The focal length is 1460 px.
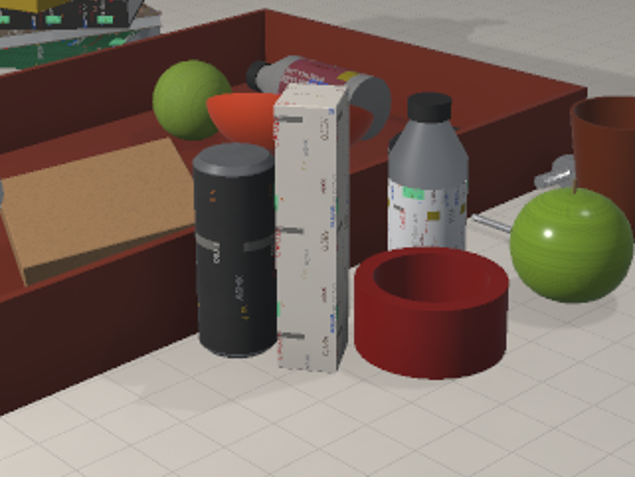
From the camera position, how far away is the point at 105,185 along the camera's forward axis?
107.7 centimetres

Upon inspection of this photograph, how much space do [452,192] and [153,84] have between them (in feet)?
1.619

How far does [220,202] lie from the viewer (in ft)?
2.997

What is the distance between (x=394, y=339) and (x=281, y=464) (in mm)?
130

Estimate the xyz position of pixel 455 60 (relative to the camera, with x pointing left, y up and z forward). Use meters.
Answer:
(-0.126, 0.163, 1.334)

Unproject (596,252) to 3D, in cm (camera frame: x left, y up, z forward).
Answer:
(-18.6, -0.9, 99.2)

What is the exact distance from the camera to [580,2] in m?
1.816

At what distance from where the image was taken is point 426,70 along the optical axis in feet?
4.474

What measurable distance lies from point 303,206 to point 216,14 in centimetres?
92.4

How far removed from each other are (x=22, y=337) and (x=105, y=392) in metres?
0.068

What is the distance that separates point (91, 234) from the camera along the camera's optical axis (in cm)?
102.7

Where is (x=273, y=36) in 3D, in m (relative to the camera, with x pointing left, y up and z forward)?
(0.045, 0.209, 1.501)

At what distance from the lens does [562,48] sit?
1.629 meters

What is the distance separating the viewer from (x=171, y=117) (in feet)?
4.292

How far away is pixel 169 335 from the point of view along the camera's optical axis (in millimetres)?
974

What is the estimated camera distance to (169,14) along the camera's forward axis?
1.783 meters
